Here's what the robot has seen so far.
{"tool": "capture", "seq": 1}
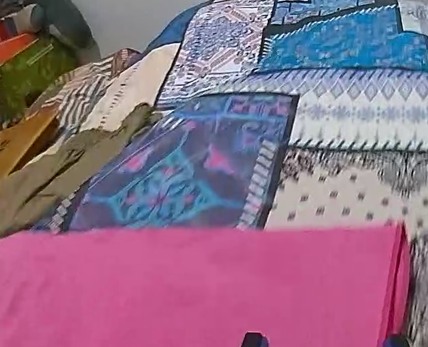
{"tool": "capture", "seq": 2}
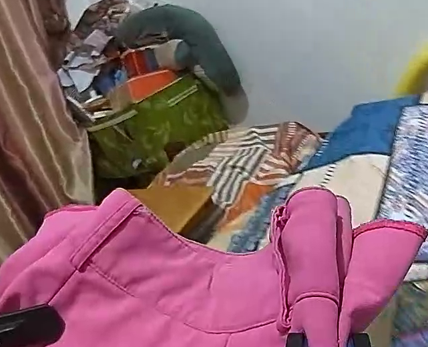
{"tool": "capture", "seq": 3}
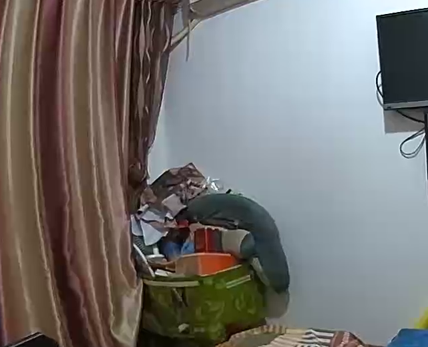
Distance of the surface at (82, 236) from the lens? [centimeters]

Seen from the camera, the surface at (82, 236) lies at a depth of 187.6 cm.

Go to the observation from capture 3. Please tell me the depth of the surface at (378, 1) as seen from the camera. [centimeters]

The estimated depth of the surface at (378, 1) from the camera is 172.4 cm.

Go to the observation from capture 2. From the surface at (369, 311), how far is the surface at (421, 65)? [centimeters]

A straight line from the surface at (369, 311) to the surface at (421, 65) would be 144.9 cm long.

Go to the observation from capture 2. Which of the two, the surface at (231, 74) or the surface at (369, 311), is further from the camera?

Measured from the camera, the farther of the surface at (231, 74) and the surface at (369, 311) is the surface at (231, 74).

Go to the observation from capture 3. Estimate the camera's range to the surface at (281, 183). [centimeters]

The camera sees the surface at (281, 183) at a depth of 204.1 cm.

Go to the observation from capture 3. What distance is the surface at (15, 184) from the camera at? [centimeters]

The z-distance from the camera to the surface at (15, 184) is 168.8 cm.

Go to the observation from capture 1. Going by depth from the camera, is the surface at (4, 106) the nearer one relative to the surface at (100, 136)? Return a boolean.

False

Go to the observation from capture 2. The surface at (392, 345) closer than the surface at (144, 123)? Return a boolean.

True

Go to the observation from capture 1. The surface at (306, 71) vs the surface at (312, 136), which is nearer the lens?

Looking at the surface at (306, 71) and the surface at (312, 136), what sits nearer the lens is the surface at (312, 136).

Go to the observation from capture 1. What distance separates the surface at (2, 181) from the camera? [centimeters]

Looking through the camera, the surface at (2, 181) is about 65.1 cm away.

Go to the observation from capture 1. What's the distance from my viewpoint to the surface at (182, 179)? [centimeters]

The scene depth at the surface at (182, 179) is 39.2 cm.

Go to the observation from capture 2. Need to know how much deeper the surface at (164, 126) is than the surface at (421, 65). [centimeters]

Along the optical axis, the surface at (164, 126) is offset behind the surface at (421, 65) by 33.1 cm.

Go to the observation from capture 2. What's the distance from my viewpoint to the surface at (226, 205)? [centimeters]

The distance between the lens and the surface at (226, 205) is 97.7 cm.

